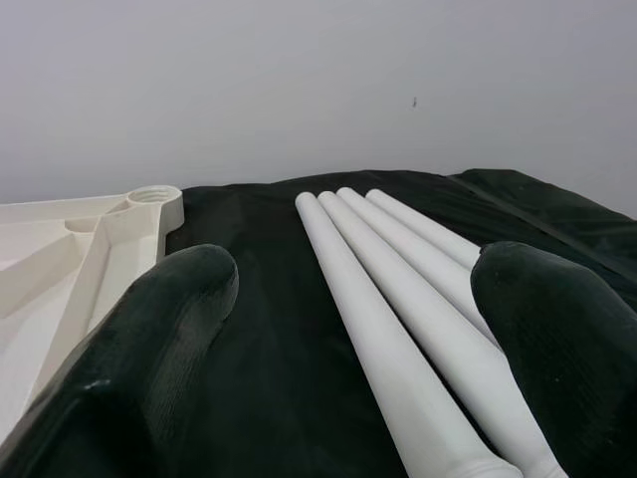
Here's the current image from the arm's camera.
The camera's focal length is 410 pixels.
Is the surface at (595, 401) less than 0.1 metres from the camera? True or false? true
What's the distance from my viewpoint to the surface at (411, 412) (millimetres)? 192 millimetres
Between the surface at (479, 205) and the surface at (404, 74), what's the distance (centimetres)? 19 centimetres
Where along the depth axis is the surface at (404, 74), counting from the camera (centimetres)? 52 centimetres
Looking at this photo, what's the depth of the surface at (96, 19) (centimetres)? 41 centimetres
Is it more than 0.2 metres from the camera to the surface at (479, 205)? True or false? true
